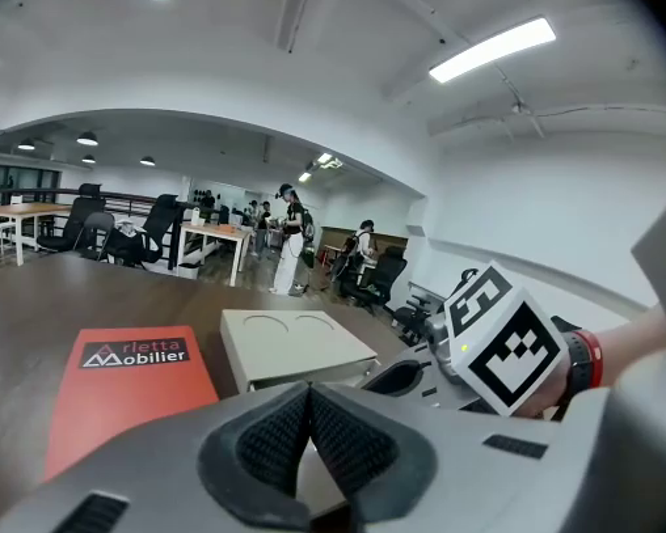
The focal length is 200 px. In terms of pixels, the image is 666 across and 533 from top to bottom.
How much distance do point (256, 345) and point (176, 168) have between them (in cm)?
573.2

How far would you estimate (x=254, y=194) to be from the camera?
485.0 cm

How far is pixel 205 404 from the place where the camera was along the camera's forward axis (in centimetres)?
14.1

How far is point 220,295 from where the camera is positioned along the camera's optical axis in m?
0.484

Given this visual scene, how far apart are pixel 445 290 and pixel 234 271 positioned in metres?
2.899

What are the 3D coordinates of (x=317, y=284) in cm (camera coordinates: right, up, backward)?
(-29.3, -36.0, -386.2)

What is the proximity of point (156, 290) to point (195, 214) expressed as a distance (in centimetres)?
208.3

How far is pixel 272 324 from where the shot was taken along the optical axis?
0.331 meters

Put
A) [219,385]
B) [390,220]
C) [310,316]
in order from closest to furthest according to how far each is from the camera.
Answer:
[219,385] < [310,316] < [390,220]

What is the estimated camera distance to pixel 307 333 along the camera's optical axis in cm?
34.1

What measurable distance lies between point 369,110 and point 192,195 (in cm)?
451.4

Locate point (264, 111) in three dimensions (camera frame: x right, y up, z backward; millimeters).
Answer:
(-756, 1887, -1986)

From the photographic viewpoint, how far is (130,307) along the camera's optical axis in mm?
275

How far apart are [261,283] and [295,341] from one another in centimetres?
284.7

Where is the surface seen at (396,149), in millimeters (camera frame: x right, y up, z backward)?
(941, 1685, -2664)

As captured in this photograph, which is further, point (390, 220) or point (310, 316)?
point (390, 220)

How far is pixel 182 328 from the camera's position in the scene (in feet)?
0.782

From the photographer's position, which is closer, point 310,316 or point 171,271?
point 310,316

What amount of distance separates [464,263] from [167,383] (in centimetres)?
313.6

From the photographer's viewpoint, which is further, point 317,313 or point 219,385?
point 317,313

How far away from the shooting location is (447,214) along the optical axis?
9.176ft

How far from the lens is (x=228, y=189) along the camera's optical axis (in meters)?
4.609

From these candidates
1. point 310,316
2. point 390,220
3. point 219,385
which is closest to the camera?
point 219,385
